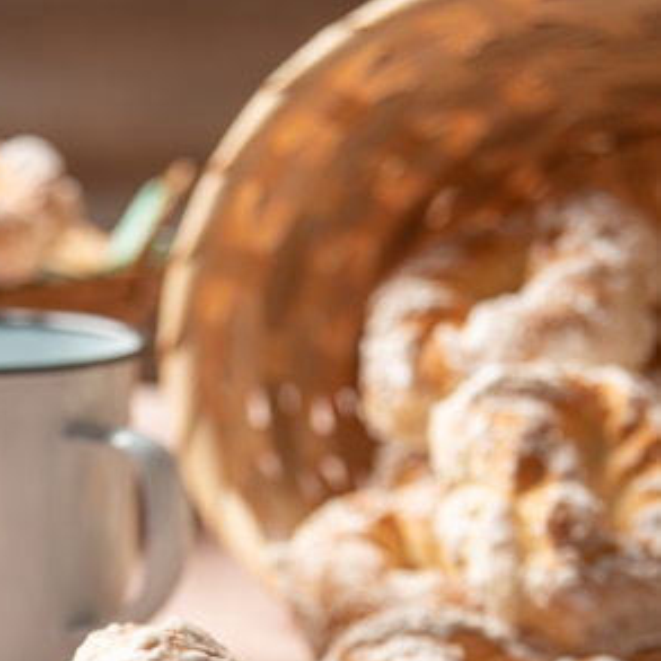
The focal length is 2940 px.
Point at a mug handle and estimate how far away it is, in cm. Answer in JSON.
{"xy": [154, 513], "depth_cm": 64.8}
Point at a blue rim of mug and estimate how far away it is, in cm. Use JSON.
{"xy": [7, 316], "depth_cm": 69.1}
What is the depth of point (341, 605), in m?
0.664
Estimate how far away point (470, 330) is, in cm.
70.5
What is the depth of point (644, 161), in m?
0.747
